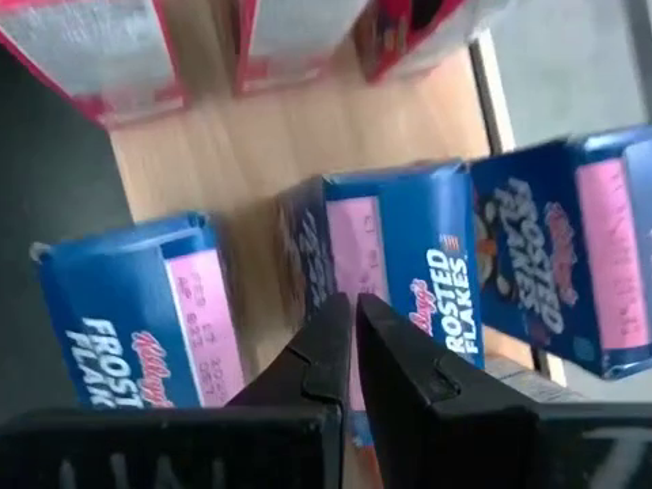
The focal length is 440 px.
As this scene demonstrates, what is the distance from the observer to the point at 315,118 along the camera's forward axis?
9.07 inches

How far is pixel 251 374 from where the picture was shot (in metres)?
0.231

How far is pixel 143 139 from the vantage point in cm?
21.4

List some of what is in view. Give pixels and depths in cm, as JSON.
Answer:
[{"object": "light-wood board", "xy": [227, 163], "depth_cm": 22.3}]

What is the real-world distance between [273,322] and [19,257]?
150 millimetres

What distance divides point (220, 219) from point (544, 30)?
1344 mm

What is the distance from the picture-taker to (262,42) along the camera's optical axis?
15.3 cm

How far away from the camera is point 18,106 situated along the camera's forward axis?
24.1 centimetres

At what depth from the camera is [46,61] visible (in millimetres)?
122

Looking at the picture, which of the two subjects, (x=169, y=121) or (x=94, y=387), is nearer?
(x=94, y=387)

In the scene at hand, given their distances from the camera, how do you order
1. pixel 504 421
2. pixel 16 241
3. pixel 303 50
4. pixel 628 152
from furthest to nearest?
pixel 16 241 > pixel 303 50 > pixel 628 152 > pixel 504 421

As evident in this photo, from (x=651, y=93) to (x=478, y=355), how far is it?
5.225 feet

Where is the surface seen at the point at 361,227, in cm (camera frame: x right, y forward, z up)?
(0.9, 11.0, 0.4)

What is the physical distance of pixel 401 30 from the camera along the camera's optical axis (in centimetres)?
18.7

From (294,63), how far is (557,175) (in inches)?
4.35

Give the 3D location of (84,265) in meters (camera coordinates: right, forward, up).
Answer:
(-0.054, 0.097, -0.005)

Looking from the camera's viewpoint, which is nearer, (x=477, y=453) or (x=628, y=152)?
(x=477, y=453)

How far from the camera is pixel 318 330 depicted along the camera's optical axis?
0.083 m
